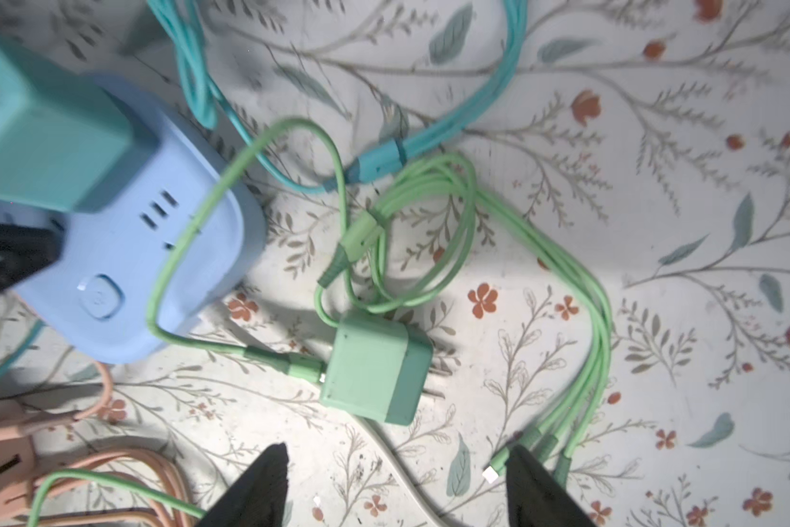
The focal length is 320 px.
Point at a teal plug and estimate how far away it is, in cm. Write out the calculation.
Location: (381, 359)
Edge pixels: (364, 417), (391, 322)
Apparent size = √((391 − 364)² + (417 − 322)²) = 99 px
Real size ≈ 4.3 cm
Depth = focal length × real size / apparent size = 320 × 4.3 / 99 = 13.9 cm
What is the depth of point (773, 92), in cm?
16.5
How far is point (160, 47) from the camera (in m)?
0.16
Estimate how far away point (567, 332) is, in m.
0.17
